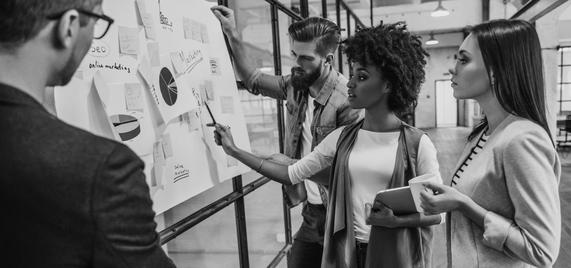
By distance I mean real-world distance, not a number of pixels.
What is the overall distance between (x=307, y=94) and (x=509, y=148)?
118cm

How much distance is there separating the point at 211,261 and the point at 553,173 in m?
2.07

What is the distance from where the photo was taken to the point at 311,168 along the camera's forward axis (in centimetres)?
160

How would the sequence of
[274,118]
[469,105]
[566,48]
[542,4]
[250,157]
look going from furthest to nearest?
1. [469,105]
2. [566,48]
3. [542,4]
4. [274,118]
5. [250,157]

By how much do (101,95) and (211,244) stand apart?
5.59 ft

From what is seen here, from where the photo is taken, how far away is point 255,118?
319cm

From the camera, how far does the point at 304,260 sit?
1930 mm

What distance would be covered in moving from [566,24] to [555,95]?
5035 mm

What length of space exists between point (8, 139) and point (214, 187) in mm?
1476

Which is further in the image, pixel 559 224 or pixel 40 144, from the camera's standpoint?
pixel 559 224

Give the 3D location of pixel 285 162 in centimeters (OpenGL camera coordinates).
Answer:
(0, -13, -174)

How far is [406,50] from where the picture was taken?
155 centimetres

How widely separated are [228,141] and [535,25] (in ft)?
25.3

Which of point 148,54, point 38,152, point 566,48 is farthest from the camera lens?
point 566,48

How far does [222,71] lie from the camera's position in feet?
5.75

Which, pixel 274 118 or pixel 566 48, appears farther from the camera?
pixel 566 48

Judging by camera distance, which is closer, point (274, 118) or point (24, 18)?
point (24, 18)

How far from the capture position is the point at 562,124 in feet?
27.2

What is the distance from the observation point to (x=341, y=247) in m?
1.47

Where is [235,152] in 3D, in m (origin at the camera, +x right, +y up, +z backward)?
(-0.21, -0.08, -1.55)

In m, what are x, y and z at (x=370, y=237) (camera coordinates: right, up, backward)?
(0.31, -0.38, -1.39)

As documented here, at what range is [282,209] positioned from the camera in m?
3.32

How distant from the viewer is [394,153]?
1.43m
